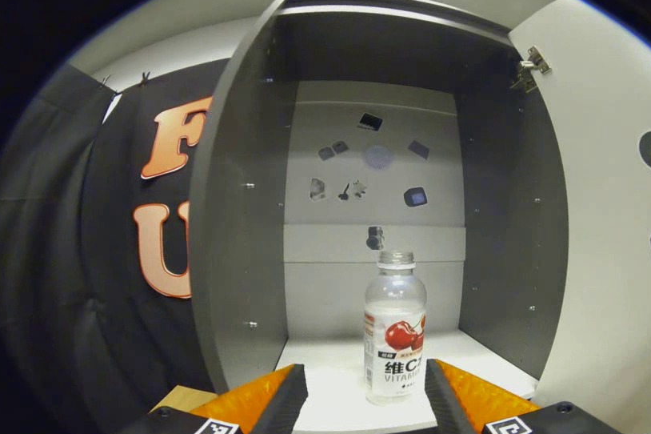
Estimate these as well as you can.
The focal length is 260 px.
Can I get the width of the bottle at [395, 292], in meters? 0.058 meters
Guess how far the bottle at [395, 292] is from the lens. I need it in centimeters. 23.7 centimeters
